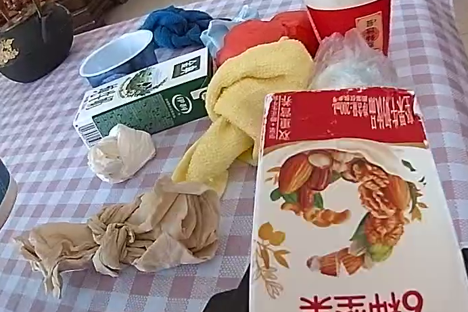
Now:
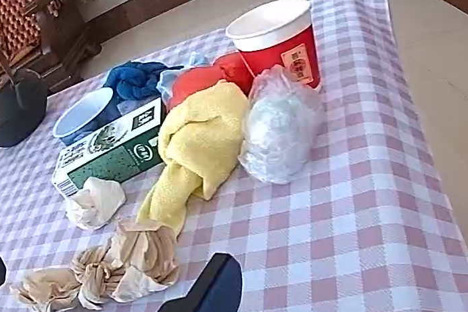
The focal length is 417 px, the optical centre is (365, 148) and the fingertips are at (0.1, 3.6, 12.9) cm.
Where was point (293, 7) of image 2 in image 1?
out of view
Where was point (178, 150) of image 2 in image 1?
[231, 106]
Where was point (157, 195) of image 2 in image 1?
[200, 153]
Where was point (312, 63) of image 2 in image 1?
[384, 35]
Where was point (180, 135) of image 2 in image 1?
[234, 90]
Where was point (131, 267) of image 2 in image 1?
[164, 234]
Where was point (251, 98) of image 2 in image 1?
[319, 61]
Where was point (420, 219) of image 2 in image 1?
out of view
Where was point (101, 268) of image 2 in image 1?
[126, 230]
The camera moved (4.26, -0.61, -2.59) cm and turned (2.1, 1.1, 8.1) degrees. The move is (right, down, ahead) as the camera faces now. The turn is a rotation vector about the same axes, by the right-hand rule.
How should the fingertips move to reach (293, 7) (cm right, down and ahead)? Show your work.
In image 1: out of view, so can't triangulate
Depth by eye ≈ 33.3 cm
Right of the camera ≈ -6.1 cm
Down from the camera ≈ -11.9 cm
From the fingertips = (right, down, depth) - fingertips = (-6.1, -11.9, 33.3) - (0.1, 3.6, 12.9) = (-6.2, -15.5, 20.4) cm
Would closing now pinch that exact spot? no
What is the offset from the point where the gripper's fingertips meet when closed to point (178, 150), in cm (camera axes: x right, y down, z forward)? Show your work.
In image 1: (231, 106)
Lens distortion: too large to triangulate
Depth by eye ≈ 28.1 cm
Right of the camera ≈ -13.6 cm
Down from the camera ≈ 0.1 cm
From the fingertips = (right, down, depth) - fingertips = (-13.6, 0.1, 28.1) - (0.1, 3.6, 12.9) = (-13.7, -3.5, 15.2) cm
Would closing now pinch that exact spot? no
